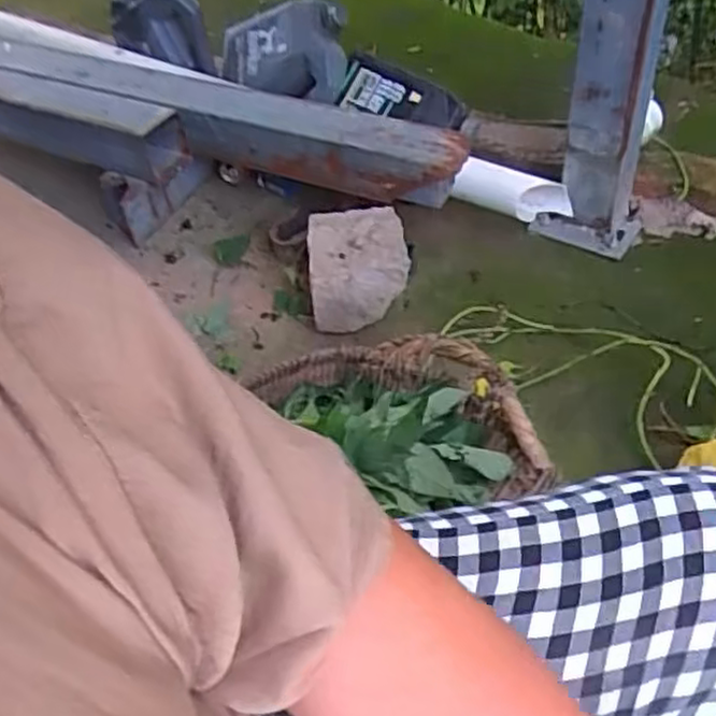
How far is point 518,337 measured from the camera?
1.27 meters

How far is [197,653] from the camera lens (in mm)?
275

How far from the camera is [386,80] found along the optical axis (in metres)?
1.72

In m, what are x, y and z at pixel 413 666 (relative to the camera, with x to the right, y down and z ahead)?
(0.024, 0.132, 0.328)

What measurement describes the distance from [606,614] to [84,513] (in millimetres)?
271

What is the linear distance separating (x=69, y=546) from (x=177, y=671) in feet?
0.26

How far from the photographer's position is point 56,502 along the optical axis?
0.668 ft

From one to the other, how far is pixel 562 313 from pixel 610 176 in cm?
29.6

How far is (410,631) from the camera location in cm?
33.0

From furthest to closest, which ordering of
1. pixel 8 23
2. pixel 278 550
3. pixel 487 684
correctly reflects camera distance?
pixel 8 23 > pixel 487 684 > pixel 278 550

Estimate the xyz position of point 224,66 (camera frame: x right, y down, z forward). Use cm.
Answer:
(-36.4, -79.4, 205.4)

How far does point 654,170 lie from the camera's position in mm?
1503

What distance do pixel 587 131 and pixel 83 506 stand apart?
1.35m

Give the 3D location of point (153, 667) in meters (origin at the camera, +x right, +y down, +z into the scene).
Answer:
(-0.066, 0.100, 0.248)

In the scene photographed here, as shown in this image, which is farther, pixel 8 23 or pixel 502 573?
pixel 8 23

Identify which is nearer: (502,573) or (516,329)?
(502,573)

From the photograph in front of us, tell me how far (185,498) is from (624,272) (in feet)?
4.27

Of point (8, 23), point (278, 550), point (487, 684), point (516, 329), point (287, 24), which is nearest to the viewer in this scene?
point (278, 550)

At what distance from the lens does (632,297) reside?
128.7cm

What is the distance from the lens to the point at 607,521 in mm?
398

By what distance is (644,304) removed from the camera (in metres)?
1.27

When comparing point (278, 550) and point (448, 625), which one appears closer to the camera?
point (278, 550)

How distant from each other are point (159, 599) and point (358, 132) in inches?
51.03
